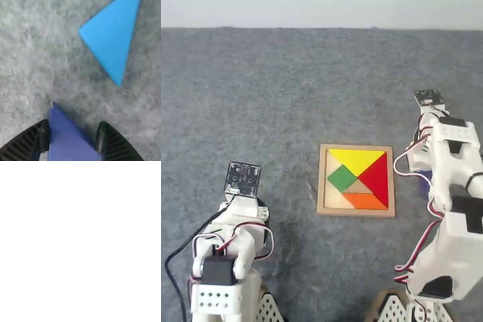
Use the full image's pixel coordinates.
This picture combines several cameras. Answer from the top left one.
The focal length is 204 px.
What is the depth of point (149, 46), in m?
0.10
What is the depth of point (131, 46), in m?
0.10
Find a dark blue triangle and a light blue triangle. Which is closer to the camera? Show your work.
Dark blue triangle: at (68, 155), depth ≈ 11.8 cm
Light blue triangle: at (113, 36), depth ≈ 9.3 cm
Comparison: 9.3 < 11.8
Closer to the camera: light blue triangle
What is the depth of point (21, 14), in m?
0.10
